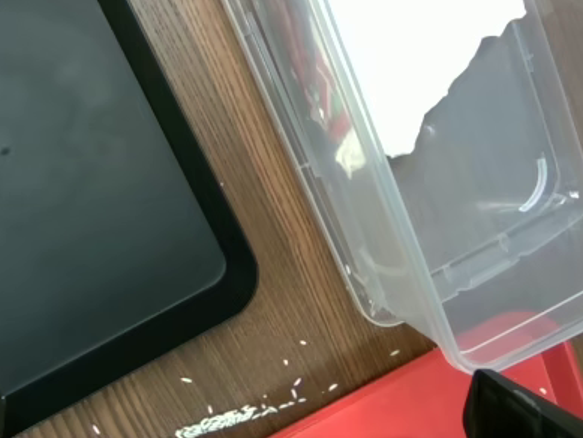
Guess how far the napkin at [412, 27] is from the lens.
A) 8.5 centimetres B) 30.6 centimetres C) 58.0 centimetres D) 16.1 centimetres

B

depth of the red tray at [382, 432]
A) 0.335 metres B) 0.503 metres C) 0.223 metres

A

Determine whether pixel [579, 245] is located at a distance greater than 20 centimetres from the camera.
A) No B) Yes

B

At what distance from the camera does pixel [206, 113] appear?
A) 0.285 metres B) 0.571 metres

A

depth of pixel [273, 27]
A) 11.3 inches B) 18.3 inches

A

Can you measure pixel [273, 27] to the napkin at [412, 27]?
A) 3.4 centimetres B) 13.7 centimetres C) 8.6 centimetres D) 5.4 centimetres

C

